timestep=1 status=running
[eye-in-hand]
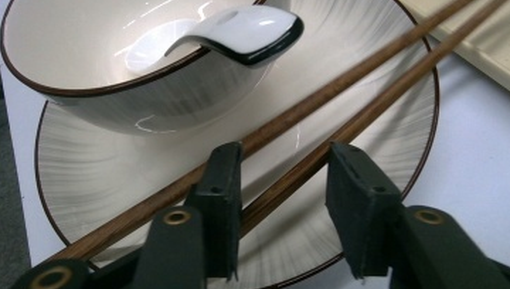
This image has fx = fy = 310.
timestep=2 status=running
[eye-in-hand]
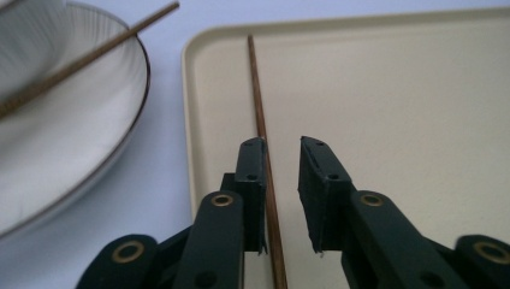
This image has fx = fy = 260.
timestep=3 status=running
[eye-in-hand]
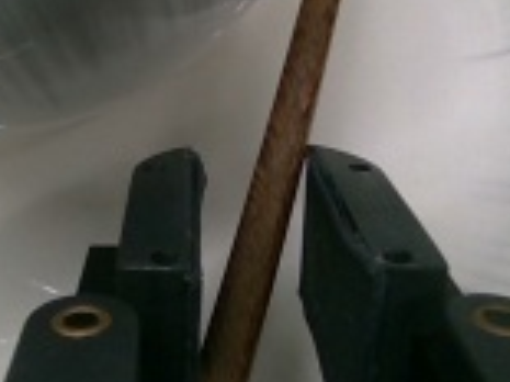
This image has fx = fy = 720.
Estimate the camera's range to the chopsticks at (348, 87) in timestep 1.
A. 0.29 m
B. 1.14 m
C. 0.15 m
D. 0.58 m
C
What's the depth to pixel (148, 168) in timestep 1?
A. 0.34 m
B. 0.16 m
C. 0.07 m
B
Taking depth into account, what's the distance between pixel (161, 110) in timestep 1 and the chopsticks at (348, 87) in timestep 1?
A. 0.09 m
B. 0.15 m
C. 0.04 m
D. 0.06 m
A
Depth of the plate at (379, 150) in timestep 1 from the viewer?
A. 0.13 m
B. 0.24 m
A
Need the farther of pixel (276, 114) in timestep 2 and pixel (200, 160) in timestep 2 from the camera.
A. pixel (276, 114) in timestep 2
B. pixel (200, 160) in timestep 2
A
